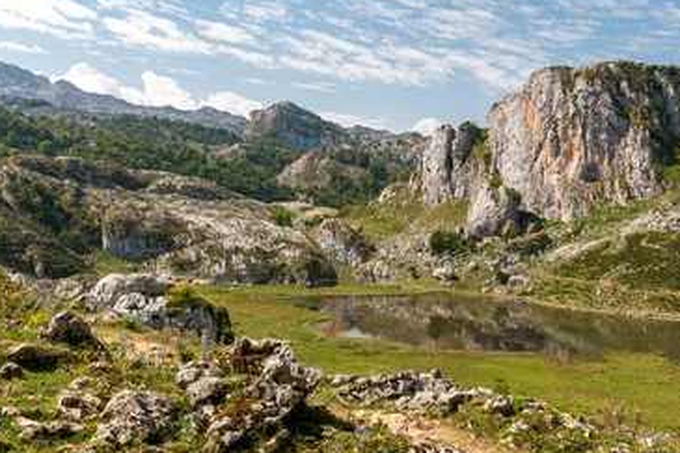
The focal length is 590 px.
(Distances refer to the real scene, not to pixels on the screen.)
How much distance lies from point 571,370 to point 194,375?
52.2 meters

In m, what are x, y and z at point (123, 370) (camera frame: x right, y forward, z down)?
(-7.06, 20.45, 4.83)

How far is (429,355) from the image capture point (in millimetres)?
65296

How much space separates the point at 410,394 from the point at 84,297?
32.0 meters

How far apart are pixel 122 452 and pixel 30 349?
27.6 ft

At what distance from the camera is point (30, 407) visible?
15936 millimetres

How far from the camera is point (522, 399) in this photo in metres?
21.1

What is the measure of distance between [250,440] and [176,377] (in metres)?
5.63

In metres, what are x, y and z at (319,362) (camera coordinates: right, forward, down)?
(-1.79, 56.52, 13.15)

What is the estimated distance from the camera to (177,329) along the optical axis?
43.1 metres

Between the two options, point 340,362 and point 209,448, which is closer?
point 209,448

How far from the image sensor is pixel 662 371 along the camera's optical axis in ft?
199

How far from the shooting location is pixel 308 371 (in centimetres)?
1767

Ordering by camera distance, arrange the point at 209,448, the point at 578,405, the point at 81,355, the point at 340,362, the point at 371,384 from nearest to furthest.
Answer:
1. the point at 209,448
2. the point at 81,355
3. the point at 371,384
4. the point at 578,405
5. the point at 340,362

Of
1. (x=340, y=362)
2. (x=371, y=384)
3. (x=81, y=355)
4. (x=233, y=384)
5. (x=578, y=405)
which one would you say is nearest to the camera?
(x=233, y=384)

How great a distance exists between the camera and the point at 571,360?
238 feet

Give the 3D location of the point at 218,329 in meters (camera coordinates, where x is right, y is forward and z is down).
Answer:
(-9.38, 48.06, 8.28)

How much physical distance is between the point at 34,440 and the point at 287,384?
5.94 m

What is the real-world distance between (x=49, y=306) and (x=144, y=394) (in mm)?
18517

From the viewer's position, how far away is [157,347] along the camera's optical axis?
1111 inches

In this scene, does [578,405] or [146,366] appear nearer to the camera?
[146,366]

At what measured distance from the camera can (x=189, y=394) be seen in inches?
662
